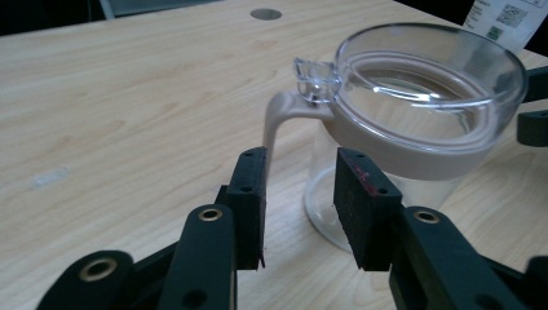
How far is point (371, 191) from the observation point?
74 millimetres

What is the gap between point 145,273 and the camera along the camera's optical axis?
0.064 metres

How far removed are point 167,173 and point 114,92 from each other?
0.127 m

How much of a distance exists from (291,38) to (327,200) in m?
0.271

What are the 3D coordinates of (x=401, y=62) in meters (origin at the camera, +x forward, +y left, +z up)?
(0.142, -0.065, 0.047)

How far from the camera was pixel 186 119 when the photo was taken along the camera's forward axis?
252 millimetres

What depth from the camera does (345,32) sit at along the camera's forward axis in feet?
1.325

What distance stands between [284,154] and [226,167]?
0.048 metres

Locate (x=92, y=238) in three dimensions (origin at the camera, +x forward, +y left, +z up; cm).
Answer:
(17.0, 11.1, -5.1)

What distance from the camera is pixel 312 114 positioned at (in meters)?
0.124

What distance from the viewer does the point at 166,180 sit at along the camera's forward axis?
20.4cm

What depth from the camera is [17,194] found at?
0.189 meters

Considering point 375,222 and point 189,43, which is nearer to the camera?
point 375,222

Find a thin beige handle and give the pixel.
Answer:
(273, 113)

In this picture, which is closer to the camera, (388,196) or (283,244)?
(388,196)

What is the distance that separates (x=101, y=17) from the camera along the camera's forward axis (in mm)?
1358

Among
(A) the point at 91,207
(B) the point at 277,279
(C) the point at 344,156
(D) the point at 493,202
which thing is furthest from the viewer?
(D) the point at 493,202

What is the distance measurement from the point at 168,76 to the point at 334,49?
8.18 inches
